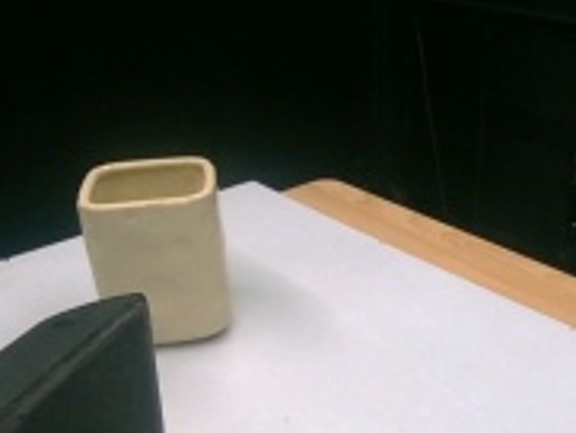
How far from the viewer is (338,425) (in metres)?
0.41

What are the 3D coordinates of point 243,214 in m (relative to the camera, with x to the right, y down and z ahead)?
(-0.040, -0.001, 0.700)

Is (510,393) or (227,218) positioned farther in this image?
(227,218)

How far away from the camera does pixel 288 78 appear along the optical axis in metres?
1.61

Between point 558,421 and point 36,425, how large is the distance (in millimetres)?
383

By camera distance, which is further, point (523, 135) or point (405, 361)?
point (523, 135)

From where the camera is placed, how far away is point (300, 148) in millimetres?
1696

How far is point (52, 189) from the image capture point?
1.37 metres

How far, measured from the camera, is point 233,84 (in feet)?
5.05

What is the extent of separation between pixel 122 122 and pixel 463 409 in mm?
1127

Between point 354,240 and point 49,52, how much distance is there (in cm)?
86.7

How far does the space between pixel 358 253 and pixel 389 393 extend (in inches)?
7.72

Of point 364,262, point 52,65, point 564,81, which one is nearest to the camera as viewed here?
point 364,262

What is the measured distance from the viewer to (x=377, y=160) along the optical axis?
1.72m

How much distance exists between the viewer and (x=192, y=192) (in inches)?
20.75

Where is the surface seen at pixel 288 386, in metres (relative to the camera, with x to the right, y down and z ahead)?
(0.001, 0.109, 0.444)

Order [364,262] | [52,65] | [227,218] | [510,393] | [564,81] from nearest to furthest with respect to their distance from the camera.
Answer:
[510,393], [364,262], [227,218], [52,65], [564,81]

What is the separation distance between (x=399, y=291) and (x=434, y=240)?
13.8cm

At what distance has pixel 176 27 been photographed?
1428 millimetres

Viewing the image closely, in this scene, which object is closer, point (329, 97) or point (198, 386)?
point (198, 386)

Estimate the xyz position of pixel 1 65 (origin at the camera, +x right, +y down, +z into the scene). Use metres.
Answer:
(-0.461, -0.246, 1.267)

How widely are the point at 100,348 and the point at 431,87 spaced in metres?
1.64

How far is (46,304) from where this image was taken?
56.1 centimetres
